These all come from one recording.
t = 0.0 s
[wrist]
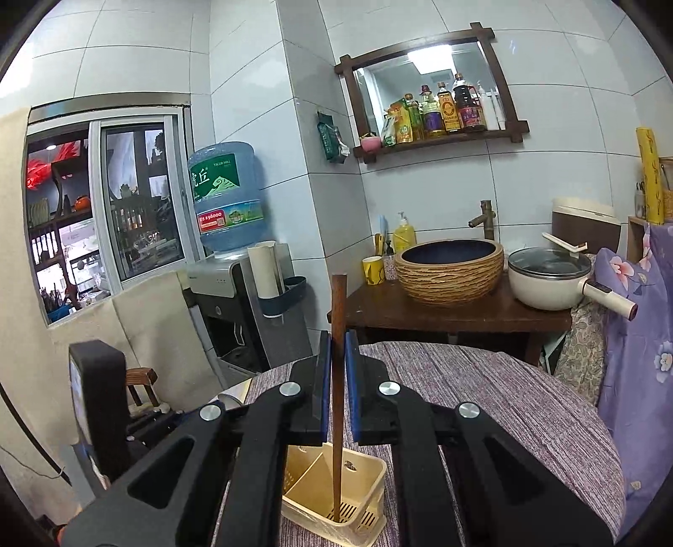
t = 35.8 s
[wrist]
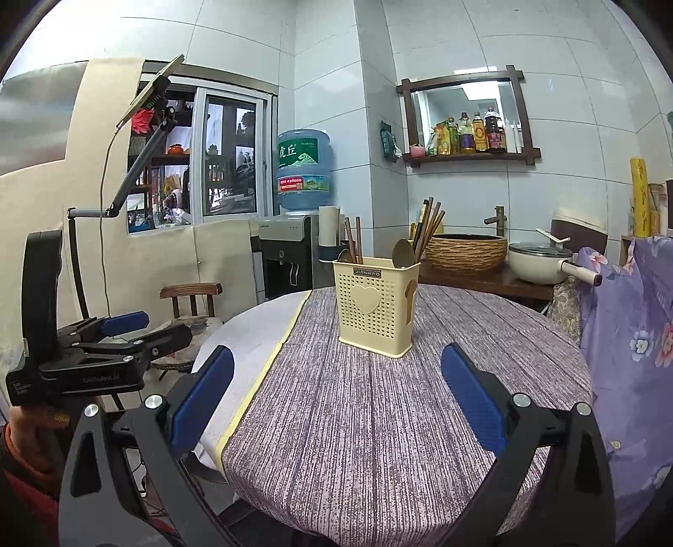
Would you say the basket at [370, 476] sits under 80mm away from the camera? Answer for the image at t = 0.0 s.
No.
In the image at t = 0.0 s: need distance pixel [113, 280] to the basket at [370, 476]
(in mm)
It comes to 991mm.
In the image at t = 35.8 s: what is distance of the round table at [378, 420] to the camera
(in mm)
Roughly 269mm.
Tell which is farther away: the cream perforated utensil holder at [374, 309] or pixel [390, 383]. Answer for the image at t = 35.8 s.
The cream perforated utensil holder at [374, 309], it's more distant.
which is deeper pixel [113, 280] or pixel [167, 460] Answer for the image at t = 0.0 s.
Pixel [113, 280] is further away.
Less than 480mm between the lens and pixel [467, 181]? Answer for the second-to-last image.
No.
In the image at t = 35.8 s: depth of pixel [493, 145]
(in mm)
961mm.
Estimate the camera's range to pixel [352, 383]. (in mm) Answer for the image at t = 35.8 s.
Close to 349mm.
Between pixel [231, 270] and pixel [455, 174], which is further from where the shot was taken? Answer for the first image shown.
pixel [455, 174]
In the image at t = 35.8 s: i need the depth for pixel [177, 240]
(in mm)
Close to 942mm.
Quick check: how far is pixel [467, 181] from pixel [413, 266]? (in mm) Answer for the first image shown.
The distance is about 508mm.
